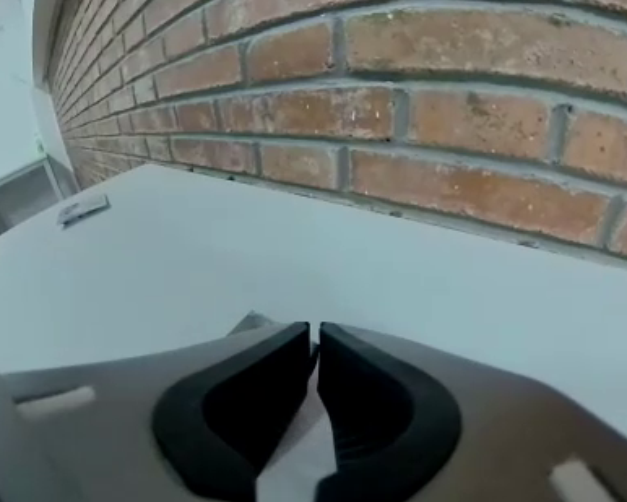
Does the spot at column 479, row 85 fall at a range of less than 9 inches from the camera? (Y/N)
Y

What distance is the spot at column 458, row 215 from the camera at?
Its depth is about 7.4 inches.

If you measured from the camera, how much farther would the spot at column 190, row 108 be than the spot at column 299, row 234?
The spot at column 190, row 108 is farther by 3.2 inches.

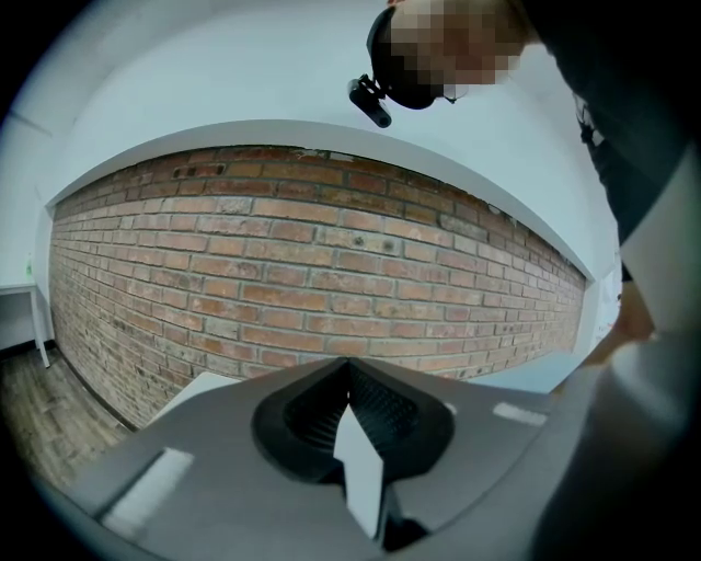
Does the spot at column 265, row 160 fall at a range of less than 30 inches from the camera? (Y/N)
Y

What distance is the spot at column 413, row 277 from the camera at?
Its depth is about 17.8 inches.

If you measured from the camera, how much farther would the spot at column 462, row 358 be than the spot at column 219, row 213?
The spot at column 462, row 358 is farther by 5.1 inches.

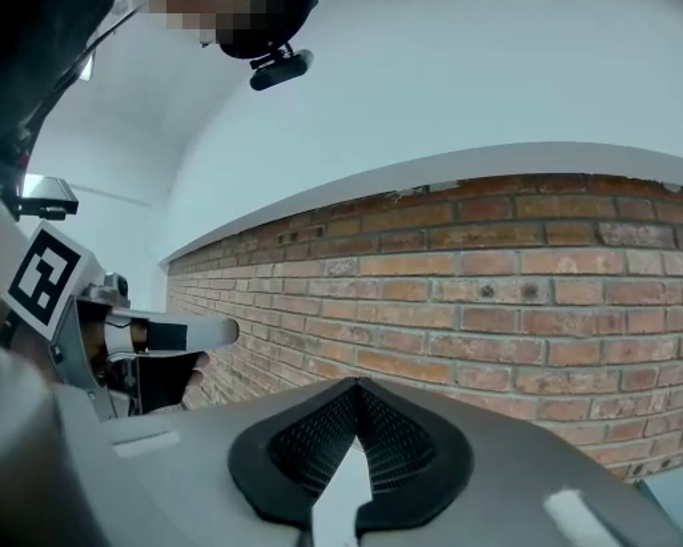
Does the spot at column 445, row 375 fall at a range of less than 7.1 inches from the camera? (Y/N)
N

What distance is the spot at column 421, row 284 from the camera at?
Its depth is about 15.9 inches.

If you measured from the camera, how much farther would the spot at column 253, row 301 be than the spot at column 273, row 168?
The spot at column 253, row 301 is farther by 8.4 inches.

